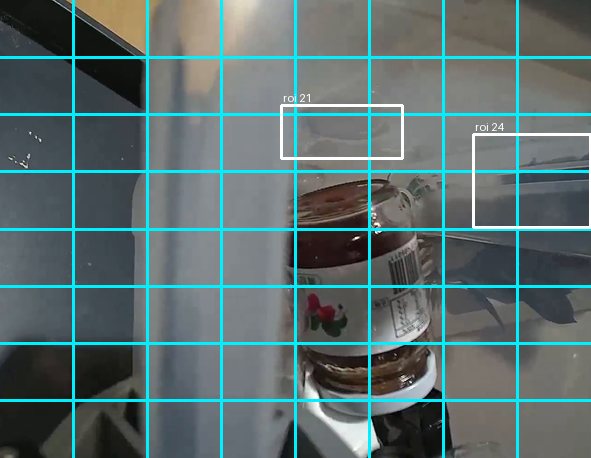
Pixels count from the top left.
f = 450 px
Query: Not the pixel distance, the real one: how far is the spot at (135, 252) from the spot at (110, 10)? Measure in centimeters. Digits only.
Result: 41.2
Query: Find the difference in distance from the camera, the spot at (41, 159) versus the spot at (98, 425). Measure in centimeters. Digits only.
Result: 30.8
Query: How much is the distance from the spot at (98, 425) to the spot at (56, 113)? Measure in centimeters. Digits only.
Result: 42.1
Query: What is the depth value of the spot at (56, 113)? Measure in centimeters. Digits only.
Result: 41.5
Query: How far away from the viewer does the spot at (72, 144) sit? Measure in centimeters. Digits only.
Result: 42.0
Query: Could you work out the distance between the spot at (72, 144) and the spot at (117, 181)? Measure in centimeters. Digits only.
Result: 6.0
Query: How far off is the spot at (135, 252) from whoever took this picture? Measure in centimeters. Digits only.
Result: 44.0
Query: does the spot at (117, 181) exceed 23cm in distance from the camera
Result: Yes.
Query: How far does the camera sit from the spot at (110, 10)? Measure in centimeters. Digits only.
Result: 62.0
